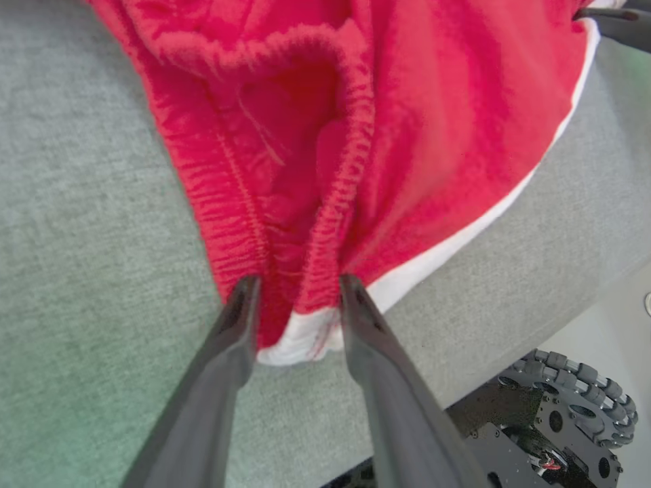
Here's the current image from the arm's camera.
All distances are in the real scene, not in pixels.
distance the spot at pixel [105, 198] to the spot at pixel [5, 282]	2.8 centimeters
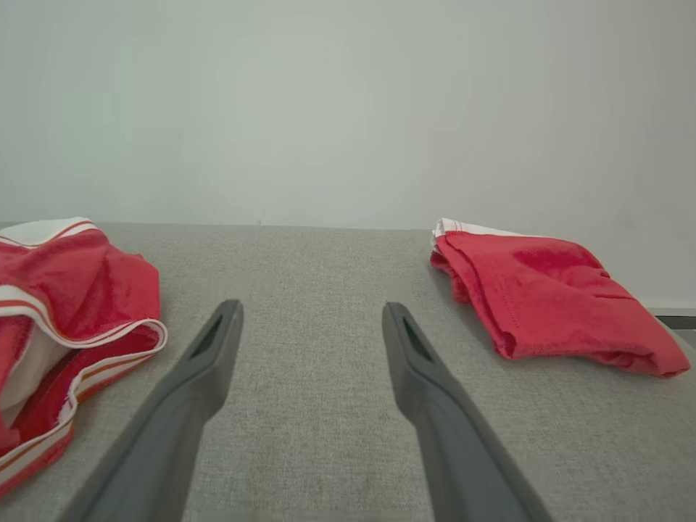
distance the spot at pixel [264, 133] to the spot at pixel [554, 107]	49.9 centimeters
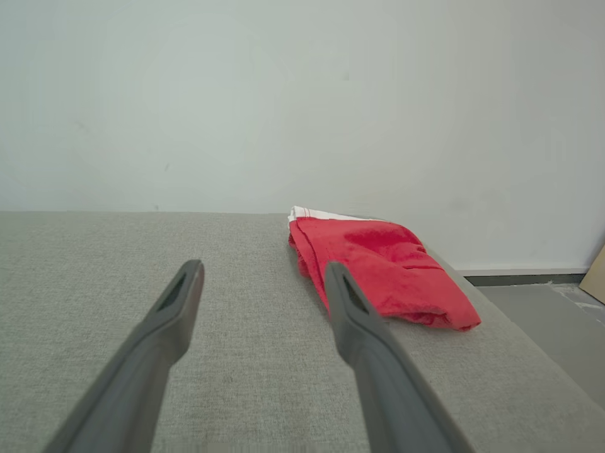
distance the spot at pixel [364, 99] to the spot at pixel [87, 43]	53.6 centimeters
